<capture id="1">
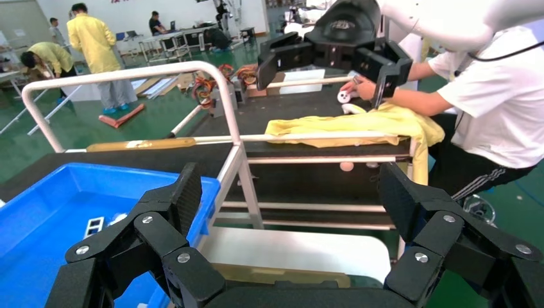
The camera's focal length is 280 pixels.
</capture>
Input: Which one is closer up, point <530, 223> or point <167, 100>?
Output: point <530, 223>
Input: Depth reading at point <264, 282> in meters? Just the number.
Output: 0.65
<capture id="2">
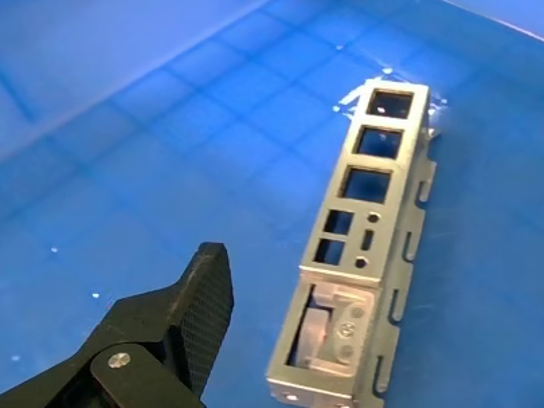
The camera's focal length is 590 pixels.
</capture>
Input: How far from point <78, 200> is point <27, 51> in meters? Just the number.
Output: 0.07
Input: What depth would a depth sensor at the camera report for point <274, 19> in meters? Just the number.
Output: 0.33
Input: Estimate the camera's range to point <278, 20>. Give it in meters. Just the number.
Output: 0.33
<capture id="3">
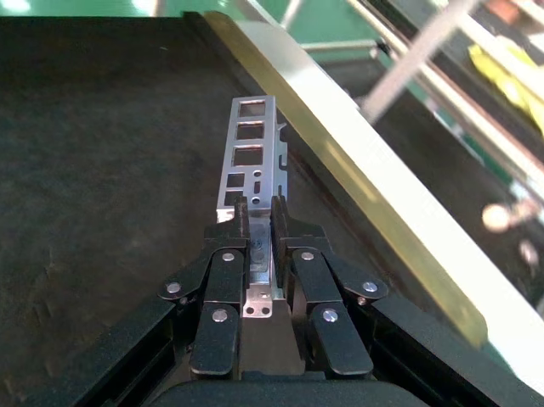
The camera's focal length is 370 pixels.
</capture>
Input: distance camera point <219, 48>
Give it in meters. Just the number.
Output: 0.42
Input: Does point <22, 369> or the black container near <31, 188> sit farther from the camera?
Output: black container near <31, 188>
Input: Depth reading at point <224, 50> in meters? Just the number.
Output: 0.42
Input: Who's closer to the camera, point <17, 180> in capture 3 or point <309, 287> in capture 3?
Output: point <309, 287> in capture 3
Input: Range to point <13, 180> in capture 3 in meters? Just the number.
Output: 0.23
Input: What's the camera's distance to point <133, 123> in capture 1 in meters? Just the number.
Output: 4.02
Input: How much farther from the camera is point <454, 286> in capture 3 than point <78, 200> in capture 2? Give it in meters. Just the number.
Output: 0.07
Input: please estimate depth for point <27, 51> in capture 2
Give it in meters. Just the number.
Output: 0.28
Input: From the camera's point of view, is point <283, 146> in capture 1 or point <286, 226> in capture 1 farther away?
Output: point <286, 226> in capture 1
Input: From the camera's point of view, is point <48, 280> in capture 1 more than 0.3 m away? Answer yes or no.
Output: Yes.
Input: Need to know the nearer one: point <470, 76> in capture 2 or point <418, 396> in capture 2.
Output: point <418, 396> in capture 2
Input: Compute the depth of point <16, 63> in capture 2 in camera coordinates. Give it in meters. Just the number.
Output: 0.28
